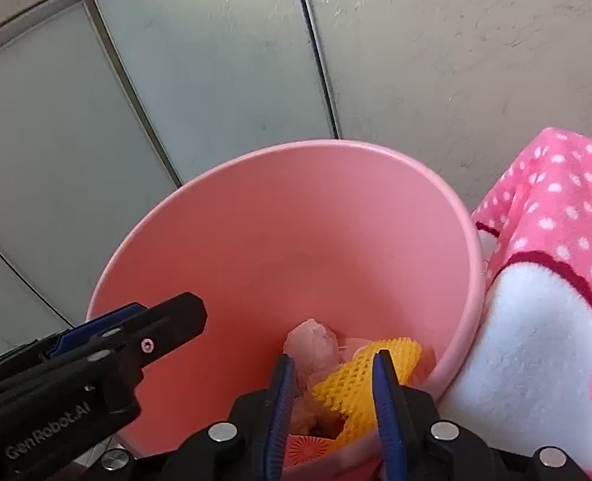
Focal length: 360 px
- If I'm looking through this camera, how far away is the spot at [174, 176] (cm)?
- 72.0 cm
- Find the distance between the spot at [424, 408] and the camera. Give it in cm.
- 8.6 cm
- What is the range offset of the spot at [127, 204] behind the spot at [88, 23] (cm)?
- 16.7 cm
- Does the camera see the spot at [122, 381] from a shorter distance than the spot at [361, 67]? Answer yes or no.
- yes
- Between the spot at [185, 220] and the spot at [88, 23], how far is it (cm)?
- 50.3 cm
- In this picture, how far from the camera is the spot at [185, 220] (cm)?
- 26.1 cm
